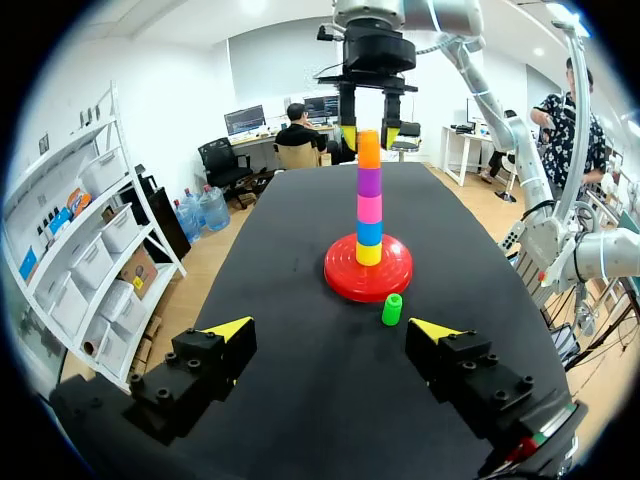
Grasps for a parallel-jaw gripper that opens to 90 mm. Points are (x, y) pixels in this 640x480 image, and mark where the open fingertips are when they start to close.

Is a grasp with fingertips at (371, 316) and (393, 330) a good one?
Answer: No

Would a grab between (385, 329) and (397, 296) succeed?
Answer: Yes

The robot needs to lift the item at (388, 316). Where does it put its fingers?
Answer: [[376, 309], [405, 315]]

